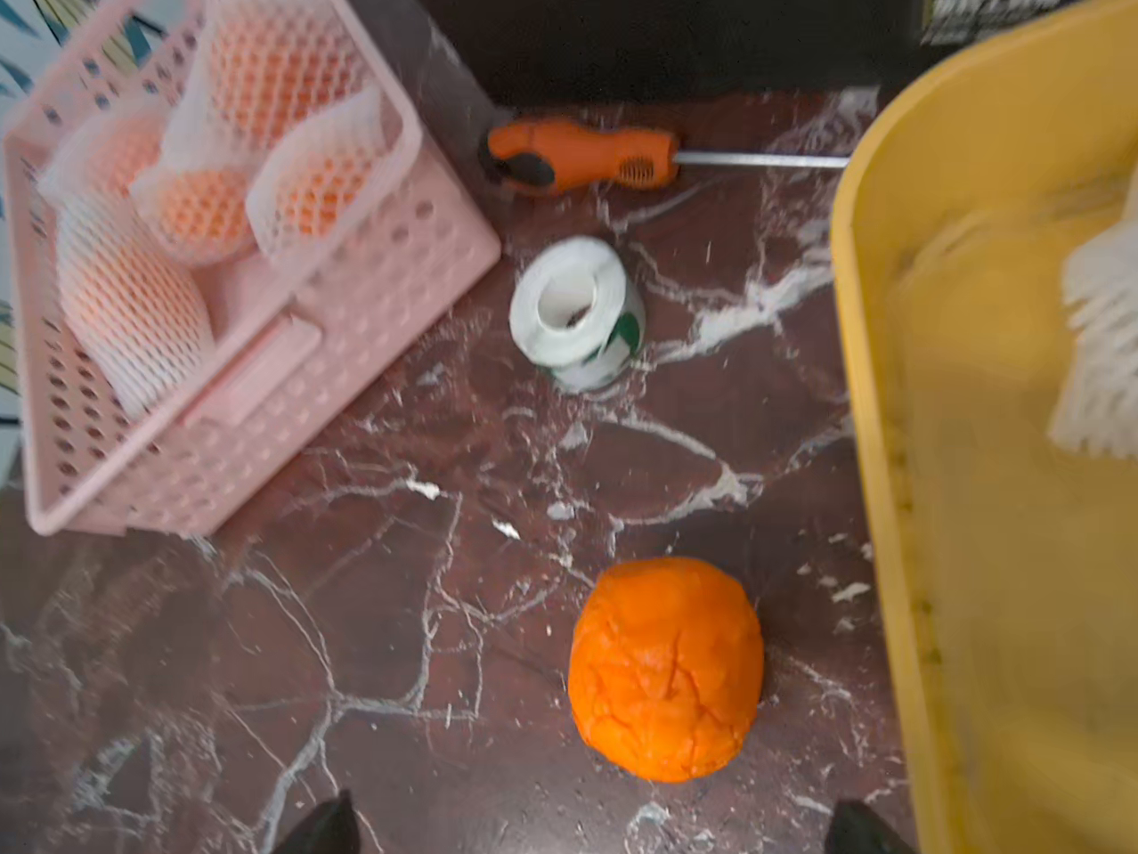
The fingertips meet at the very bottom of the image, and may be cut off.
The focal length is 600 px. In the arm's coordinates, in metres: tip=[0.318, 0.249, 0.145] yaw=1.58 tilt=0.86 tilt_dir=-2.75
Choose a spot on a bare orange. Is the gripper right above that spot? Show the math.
Bare orange: at (667, 666)
Where the gripper would land: (711, 773)
Error right in the picture ≈ -0.007 m
Error up in the picture ≈ 0.028 m
Picture right, in the arm's axes = (cos(yaw), sin(yaw)) = (cos(1.58), sin(1.58)) = (-0.009, 1.000)
Picture up, in the arm's axes = (-sin(yaw), cos(yaw)) = (-1.000, -0.009)
Move = error right * picture right + error up * picture up = -0.007 * (-0.009, 1.000) + 0.028 * (-1.000, -0.009) = (-0.028, -0.007) m
New position = tip + move = (0.318, 0.249) + (-0.028, -0.007) = (0.290, 0.242) m
Length of the move = sqrt((-0.028)^2 + (-0.007)^2) = 0.029 m
Lined up (within 0.02 m)? 0.029 >= 0.02, so no
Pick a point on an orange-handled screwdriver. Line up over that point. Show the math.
Orange-handled screwdriver: at (583, 157)
Where the gripper would land: (711, 773)
Error right in the picture ≈ -0.048 m
Error up in the picture ≈ 0.239 m
Picture right, in the arm's axes = (cos(yaw), sin(yaw)) = (cos(1.58), sin(1.58)) = (-0.009, 1.000)
Picture up, in the arm's axes = (-sin(yaw), cos(yaw)) = (-1.000, -0.009)
Move = error right * picture right + error up * picture up = -0.048 * (-0.009, 1.000) + 0.239 * (-1.000, -0.009) = (-0.239, -0.050) m
New position = tip + move = (0.318, 0.249) + (-0.239, -0.050) = (0.079, 0.199) m
Length of the move = sqrt((-0.239)^2 + (-0.050)^2) = 0.244 m
Lined up before moving (within 0.02 m)? 0.244 >= 0.02, so no
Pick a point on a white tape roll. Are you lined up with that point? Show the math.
White tape roll: at (574, 311)
Where the gripper would land: (711, 773)
Error right in the picture ≈ -0.051 m
Error up in the picture ≈ 0.165 m
Picture right, in the arm's axes = (cos(yaw), sin(yaw)) = (cos(1.58), sin(1.58)) = (-0.009, 1.000)
Picture up, in the arm's axes = (-sin(yaw), cos(yaw)) = (-1.000, -0.009)
Move = error right * picture right + error up * picture up = -0.051 * (-0.009, 1.000) + 0.165 * (-1.000, -0.009) = (-0.165, -0.052) m
New position = tip + move = (0.318, 0.249) + (-0.165, -0.052) = (0.153, 0.197) m
Length of the move = sqrt((-0.165)^2 + (-0.052)^2) = 0.173 m
Lined up (within 0.02 m)? 0.173 >= 0.02, so no
